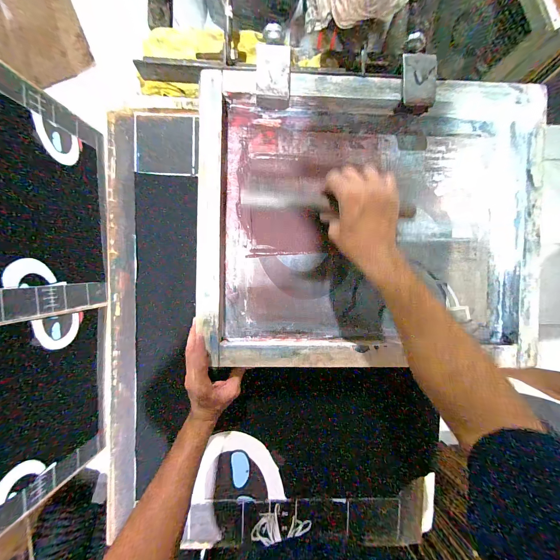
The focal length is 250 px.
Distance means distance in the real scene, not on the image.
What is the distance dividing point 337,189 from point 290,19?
379 mm

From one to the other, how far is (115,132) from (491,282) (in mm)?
718

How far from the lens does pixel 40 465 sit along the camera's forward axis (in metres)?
0.936

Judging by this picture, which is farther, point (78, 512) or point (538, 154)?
point (78, 512)

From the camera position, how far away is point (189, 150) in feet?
1.419

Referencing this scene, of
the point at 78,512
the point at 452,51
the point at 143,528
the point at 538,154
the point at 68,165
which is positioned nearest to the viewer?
the point at 143,528

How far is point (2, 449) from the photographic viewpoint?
876 millimetres

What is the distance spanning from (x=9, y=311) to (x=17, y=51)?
1.142 metres

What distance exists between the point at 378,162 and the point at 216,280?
34.9 centimetres

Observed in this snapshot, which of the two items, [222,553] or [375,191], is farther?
[222,553]

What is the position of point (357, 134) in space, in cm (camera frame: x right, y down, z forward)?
(13.3, -25.2, 43.3)

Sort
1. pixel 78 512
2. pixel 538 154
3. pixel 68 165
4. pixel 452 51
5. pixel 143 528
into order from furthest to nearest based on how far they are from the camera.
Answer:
pixel 78 512 > pixel 68 165 > pixel 452 51 > pixel 538 154 > pixel 143 528

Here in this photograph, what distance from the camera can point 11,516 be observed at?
84.8 cm

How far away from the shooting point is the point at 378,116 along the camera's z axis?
0.422m

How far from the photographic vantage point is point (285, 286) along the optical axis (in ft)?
1.431

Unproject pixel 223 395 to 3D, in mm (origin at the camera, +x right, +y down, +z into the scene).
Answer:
(-92, 189, 404)

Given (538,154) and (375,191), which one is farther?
(538,154)

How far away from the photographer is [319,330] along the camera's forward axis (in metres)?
0.436

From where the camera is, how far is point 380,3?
0.377 m

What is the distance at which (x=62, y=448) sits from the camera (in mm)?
1036

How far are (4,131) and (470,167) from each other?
130.4cm

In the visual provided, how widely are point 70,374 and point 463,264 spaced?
1.466 meters

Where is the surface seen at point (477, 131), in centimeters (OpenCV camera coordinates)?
(35.0, -26.3, 44.6)
